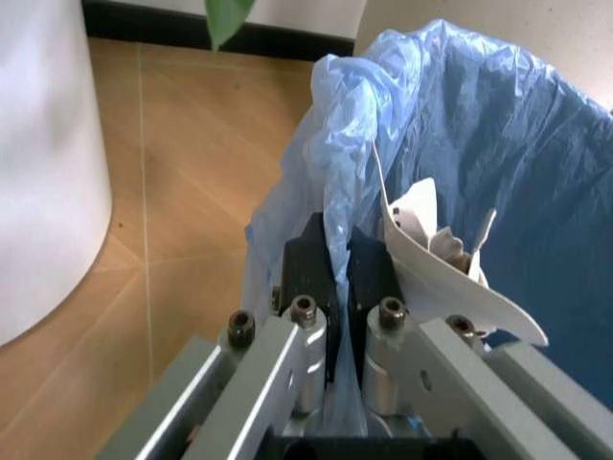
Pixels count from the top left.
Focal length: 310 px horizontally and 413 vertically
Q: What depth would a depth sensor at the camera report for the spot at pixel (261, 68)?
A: About 0.799 m.
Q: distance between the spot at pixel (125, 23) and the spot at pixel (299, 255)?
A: About 0.769 m.
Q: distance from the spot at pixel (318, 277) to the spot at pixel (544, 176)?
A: About 0.178 m.
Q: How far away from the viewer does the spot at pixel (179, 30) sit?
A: About 0.720 m.
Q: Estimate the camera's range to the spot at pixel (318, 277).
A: About 0.100 m.
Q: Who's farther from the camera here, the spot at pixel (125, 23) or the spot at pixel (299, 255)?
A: The spot at pixel (125, 23).
